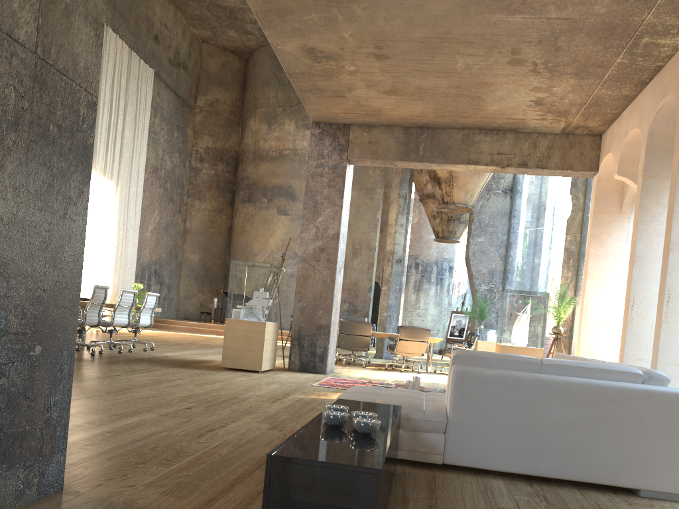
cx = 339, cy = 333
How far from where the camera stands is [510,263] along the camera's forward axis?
2471 centimetres

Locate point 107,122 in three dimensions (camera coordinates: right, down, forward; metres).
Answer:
(-6.84, -6.21, 17.15)

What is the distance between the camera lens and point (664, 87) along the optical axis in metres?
6.11

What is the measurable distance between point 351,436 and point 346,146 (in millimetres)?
7373

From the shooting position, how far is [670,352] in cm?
557

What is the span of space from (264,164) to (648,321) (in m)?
18.9

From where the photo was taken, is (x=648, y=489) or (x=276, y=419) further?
(x=276, y=419)

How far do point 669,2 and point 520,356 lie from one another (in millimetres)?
3823

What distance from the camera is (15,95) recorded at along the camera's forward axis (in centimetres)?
196

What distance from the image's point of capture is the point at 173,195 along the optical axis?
73.3ft

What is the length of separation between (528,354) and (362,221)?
8350 millimetres

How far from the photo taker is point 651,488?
128 inches

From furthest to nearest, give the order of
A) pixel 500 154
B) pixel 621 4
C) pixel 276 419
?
pixel 500 154 → pixel 621 4 → pixel 276 419

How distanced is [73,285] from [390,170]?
21397mm

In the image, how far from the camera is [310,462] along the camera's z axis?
72.3 inches

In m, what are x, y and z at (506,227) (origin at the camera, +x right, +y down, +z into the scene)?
(4.24, -2.68, 14.81)

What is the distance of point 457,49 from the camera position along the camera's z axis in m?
6.24

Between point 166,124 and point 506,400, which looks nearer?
point 506,400

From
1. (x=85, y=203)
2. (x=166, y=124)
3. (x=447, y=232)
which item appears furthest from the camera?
(x=166, y=124)

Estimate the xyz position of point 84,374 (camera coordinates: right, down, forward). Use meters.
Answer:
(-2.71, 0.44, 6.20)

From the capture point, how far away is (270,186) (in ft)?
75.2

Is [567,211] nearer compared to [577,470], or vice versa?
[577,470]

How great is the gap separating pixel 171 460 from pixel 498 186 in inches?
531
